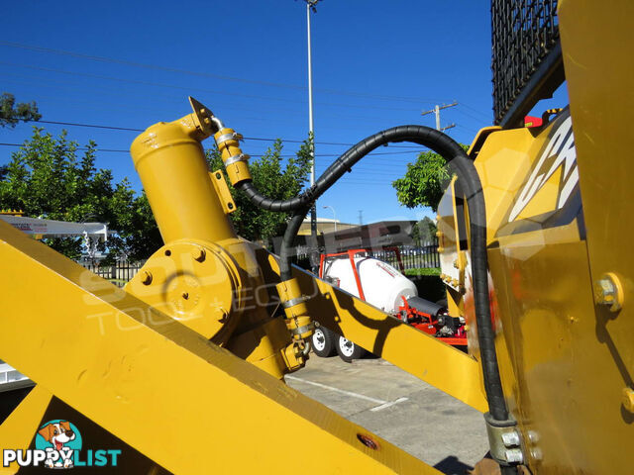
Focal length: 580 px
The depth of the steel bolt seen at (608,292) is 76.2cm.
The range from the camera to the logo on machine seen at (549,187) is 112.9cm.
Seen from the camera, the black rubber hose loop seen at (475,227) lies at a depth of 113.0cm.
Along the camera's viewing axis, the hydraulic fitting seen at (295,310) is 145.2cm out.
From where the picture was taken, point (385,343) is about 173.8cm away.
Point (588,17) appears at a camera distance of 79.6cm.
